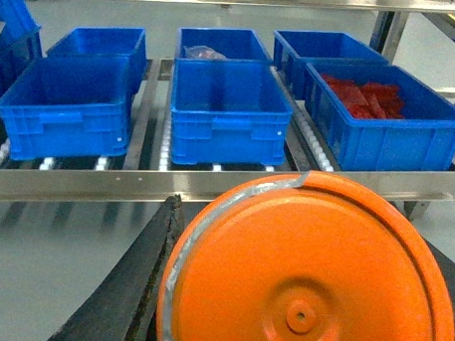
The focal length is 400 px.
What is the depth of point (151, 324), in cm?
6.7
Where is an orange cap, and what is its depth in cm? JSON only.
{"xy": [304, 287], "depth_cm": 6.3}
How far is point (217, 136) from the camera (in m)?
1.070
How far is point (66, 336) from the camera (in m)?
0.061
